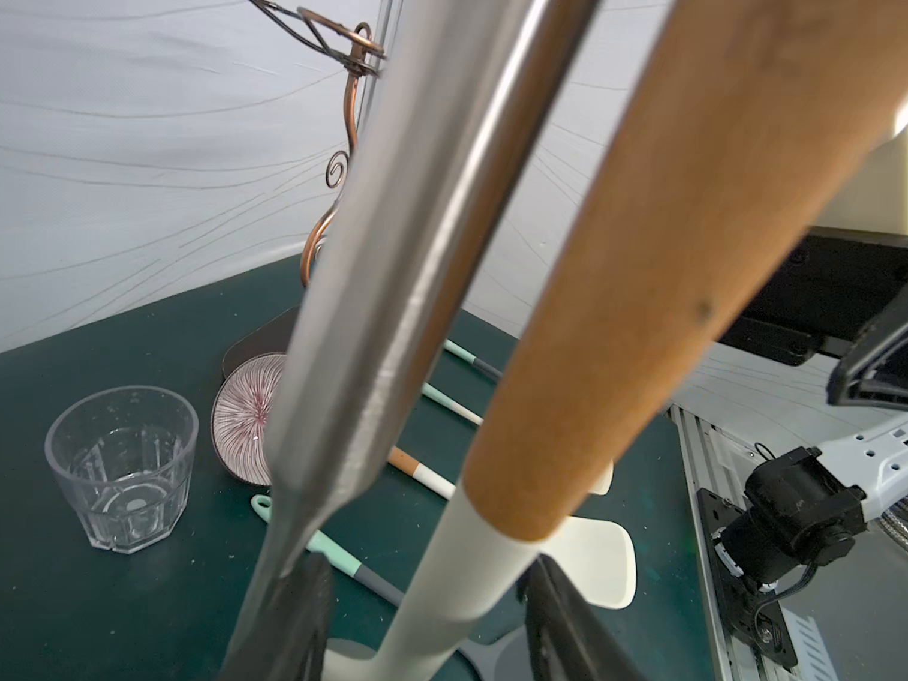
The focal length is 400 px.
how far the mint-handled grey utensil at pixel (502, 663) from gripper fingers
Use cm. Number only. 28.9
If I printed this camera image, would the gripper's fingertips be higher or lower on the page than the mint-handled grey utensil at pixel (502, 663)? higher
